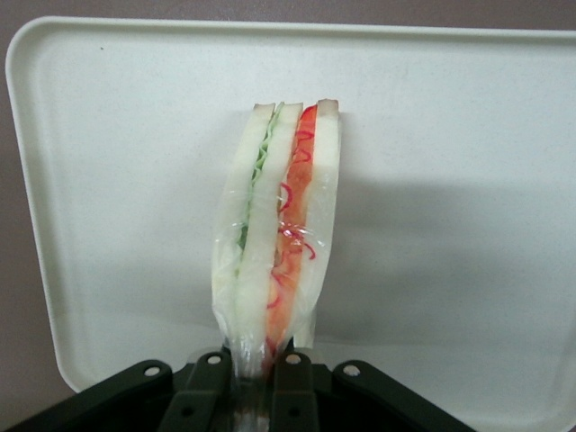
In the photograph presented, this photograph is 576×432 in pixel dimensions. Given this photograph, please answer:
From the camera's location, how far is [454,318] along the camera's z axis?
0.23m

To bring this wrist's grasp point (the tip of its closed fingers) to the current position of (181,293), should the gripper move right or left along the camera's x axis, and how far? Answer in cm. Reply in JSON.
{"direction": "left", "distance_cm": 6.5}

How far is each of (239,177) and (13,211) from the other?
0.620 feet

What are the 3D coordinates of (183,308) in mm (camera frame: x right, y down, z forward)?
(-77, 63, 250)

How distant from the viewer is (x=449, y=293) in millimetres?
231

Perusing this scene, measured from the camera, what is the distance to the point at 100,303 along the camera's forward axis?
254 millimetres

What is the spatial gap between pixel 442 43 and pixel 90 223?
24.5 centimetres

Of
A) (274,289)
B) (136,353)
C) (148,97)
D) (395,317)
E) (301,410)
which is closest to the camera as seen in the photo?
(301,410)

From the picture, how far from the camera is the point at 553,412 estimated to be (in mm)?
251

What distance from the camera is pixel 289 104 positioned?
0.18 m

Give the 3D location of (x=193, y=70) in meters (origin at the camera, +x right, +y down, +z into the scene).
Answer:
(-0.057, -0.088, 0.204)

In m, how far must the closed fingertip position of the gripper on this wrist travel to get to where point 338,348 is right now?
0.10

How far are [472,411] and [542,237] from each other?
0.14 meters

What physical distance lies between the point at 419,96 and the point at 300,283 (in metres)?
0.13

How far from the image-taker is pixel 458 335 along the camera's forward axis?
23.9cm

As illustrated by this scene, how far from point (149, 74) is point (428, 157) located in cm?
17.3

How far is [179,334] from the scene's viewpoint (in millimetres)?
256

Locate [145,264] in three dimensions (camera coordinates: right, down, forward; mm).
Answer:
(-101, 30, 242)

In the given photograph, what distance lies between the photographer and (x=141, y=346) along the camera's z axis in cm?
26.2

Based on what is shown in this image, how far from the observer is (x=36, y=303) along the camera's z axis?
261 millimetres

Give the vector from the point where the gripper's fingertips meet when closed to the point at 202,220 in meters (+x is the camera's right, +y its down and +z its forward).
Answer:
(-0.045, -0.053, 0.066)

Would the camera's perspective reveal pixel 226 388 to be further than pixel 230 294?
No

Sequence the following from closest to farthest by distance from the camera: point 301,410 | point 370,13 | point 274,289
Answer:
point 301,410, point 274,289, point 370,13

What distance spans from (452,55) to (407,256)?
12.0cm

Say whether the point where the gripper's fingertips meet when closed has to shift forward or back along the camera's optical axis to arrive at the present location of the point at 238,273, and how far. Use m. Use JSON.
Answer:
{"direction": "back", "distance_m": 0.028}

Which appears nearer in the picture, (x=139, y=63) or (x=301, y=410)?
(x=301, y=410)
